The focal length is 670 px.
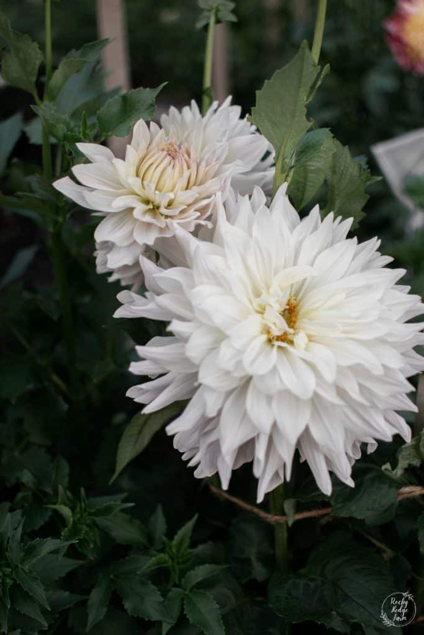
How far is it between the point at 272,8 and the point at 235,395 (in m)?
1.93

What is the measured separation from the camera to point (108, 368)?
28.1 inches

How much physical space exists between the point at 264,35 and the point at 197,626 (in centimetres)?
204

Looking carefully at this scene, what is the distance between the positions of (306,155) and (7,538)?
386mm

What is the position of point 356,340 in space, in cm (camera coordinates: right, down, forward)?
(9, 1, 43)

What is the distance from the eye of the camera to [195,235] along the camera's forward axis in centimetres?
51

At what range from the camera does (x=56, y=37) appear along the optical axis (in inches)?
94.8

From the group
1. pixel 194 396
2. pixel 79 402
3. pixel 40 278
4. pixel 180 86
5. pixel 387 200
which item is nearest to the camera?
pixel 194 396

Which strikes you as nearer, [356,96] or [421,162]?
[421,162]

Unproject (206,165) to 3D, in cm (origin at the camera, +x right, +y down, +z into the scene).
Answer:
(0, -11, 51)

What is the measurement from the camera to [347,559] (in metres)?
0.58

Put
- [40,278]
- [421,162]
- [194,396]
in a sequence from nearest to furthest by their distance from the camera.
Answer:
[194,396] → [421,162] → [40,278]

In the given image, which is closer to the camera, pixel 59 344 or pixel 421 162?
pixel 59 344

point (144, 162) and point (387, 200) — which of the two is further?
point (387, 200)

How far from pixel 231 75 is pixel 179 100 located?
0.64ft

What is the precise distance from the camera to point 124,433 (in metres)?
0.53

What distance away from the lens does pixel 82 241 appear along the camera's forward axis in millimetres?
791

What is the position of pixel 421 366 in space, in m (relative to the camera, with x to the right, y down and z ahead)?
(0.14, 0.03, 0.45)

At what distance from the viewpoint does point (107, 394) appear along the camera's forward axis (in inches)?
34.5

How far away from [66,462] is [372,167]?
123cm

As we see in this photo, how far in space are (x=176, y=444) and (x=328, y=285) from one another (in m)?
0.15

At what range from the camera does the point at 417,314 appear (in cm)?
45

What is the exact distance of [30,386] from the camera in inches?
28.6
